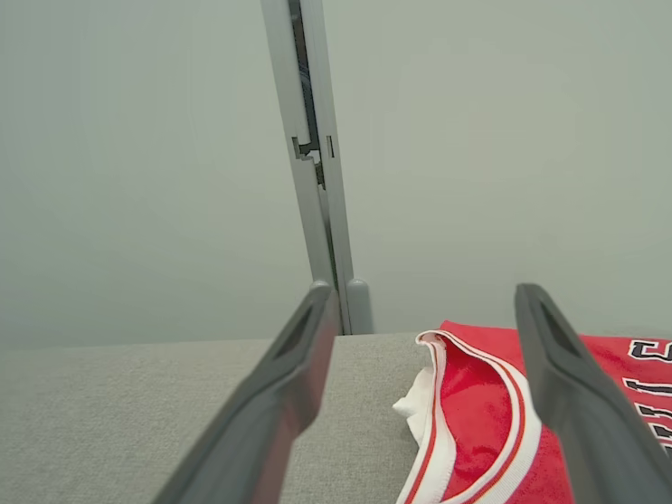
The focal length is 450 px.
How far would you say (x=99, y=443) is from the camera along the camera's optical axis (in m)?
0.38

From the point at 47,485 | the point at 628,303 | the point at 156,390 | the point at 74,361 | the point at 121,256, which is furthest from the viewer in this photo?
the point at 121,256

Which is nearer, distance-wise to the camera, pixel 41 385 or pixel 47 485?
pixel 47 485

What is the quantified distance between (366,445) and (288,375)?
0.28m

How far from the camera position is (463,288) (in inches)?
31.62

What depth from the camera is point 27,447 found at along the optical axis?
0.39 meters

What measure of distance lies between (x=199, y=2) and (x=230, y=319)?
539 millimetres

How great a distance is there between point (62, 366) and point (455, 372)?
408mm

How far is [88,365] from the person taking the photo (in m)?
0.50

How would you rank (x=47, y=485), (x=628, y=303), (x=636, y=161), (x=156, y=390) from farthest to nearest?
(x=628, y=303), (x=636, y=161), (x=156, y=390), (x=47, y=485)

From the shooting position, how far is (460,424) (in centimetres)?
27.2

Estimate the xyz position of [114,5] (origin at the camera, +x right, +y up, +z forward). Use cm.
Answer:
(-31.0, 34.7, 67.9)

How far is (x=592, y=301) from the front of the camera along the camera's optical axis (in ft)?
2.51

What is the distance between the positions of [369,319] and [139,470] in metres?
0.56

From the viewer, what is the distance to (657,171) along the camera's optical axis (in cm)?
65.3

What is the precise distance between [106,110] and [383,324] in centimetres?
58.5

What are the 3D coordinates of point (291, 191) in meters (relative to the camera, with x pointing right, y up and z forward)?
(-0.073, 0.102, 0.774)

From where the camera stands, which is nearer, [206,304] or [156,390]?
[156,390]

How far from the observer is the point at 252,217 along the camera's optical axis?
804mm

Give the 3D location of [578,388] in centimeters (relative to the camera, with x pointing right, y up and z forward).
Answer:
(4.2, -2.4, 7.2)

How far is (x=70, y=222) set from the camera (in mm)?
854

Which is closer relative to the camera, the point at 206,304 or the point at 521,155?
the point at 521,155

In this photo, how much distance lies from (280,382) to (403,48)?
0.66 metres
